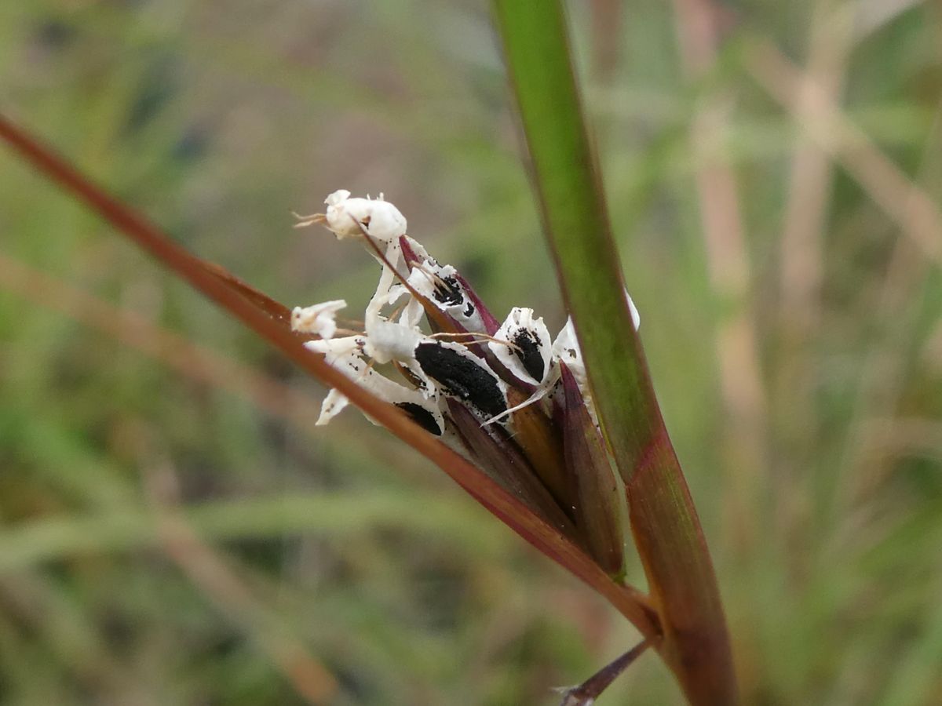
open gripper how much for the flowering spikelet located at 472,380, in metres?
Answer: 0.007 metres
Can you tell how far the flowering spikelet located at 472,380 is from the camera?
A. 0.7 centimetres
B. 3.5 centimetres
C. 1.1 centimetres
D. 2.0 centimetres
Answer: B
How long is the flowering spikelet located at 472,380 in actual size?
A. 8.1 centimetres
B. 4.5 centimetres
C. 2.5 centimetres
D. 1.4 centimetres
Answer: D
